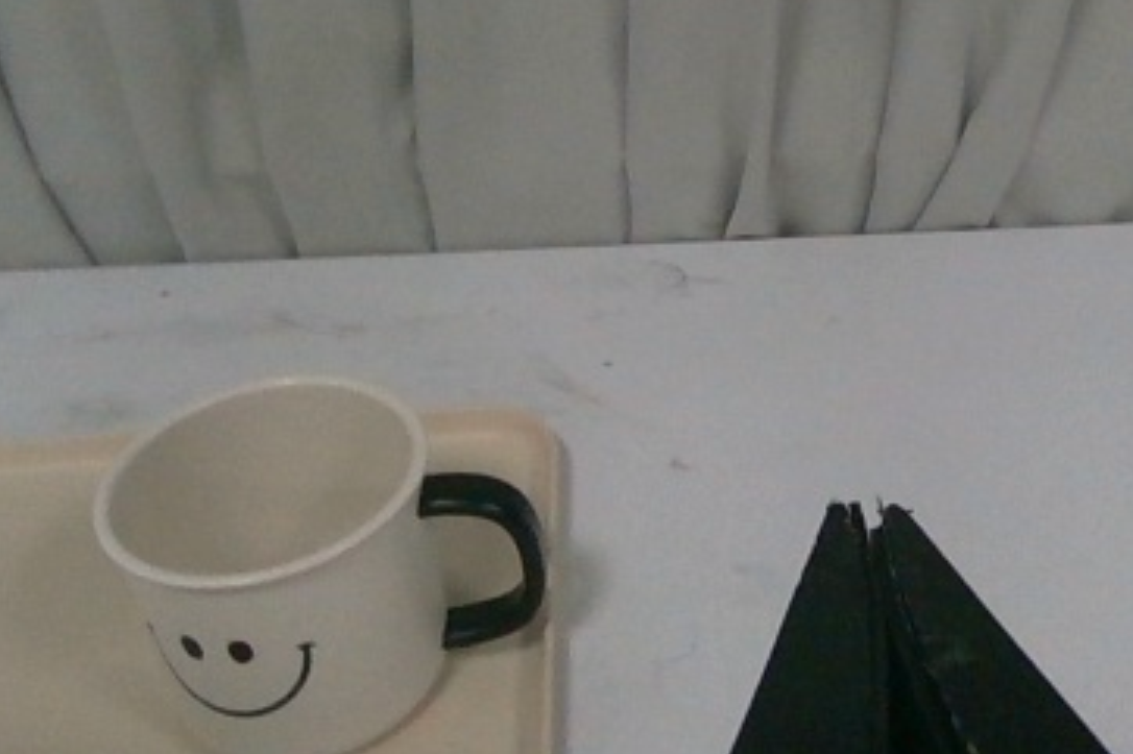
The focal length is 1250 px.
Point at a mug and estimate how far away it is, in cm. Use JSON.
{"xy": [264, 517], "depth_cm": 42.3}
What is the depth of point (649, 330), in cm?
58.0
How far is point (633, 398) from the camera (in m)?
0.54
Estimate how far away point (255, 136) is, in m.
0.58
